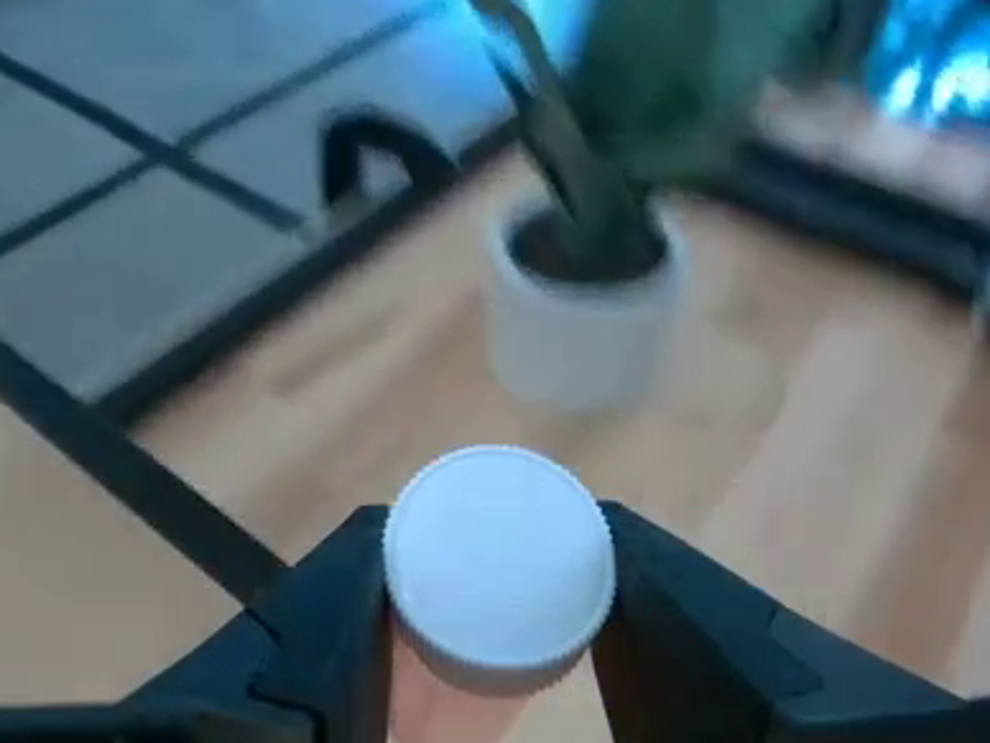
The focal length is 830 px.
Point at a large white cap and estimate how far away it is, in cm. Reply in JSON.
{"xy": [496, 545], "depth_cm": 9.0}
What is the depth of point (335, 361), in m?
0.451
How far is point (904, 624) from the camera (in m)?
0.343
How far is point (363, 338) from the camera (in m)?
0.462
